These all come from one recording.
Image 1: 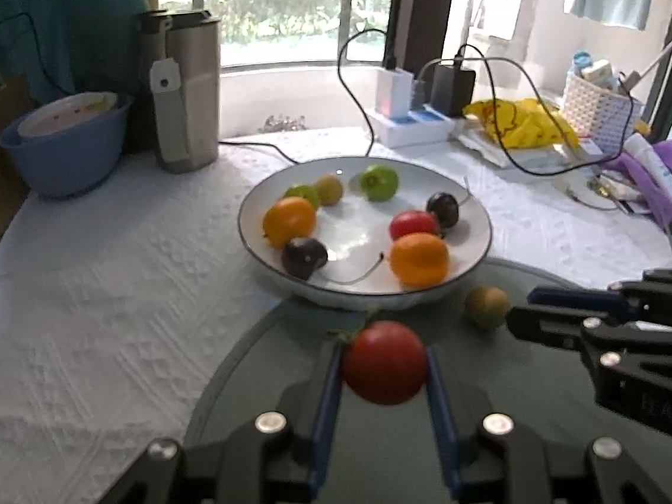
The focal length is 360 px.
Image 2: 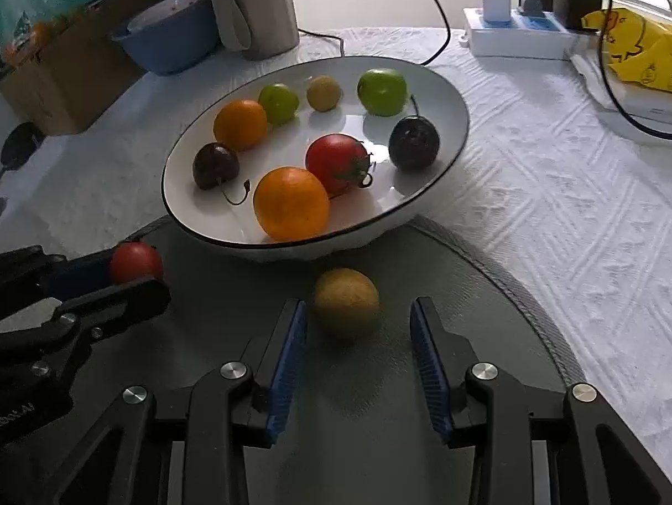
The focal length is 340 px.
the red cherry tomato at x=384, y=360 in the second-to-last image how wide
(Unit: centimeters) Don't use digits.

Three centimetres

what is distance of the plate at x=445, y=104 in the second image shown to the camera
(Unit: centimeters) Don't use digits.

Nineteen centimetres

